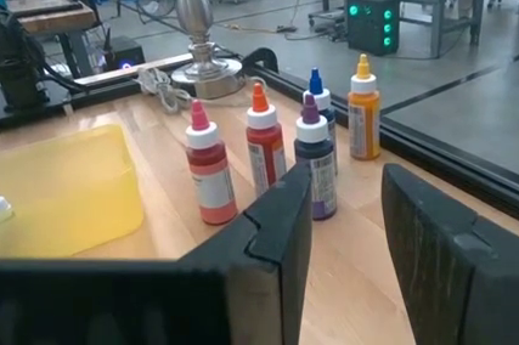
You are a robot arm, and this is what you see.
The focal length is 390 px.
Prompt: Determine the left-right offset of the tall bottles from the fingertips.
(A) 0.048 m to the left (B) 0.048 m to the right
Response: A

Prompt: The tall bottles: how far in front of the fingers, along the direction the hand points?
(A) 0.243 m (B) 0.490 m
Response: A

